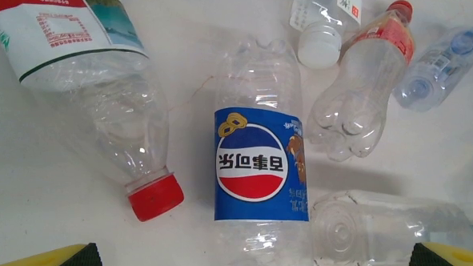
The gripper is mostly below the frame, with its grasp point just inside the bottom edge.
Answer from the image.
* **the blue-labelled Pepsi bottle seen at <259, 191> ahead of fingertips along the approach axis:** 0.100 metres.
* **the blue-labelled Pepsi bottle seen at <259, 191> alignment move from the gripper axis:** 0.005 metres right, then 0.045 metres down.
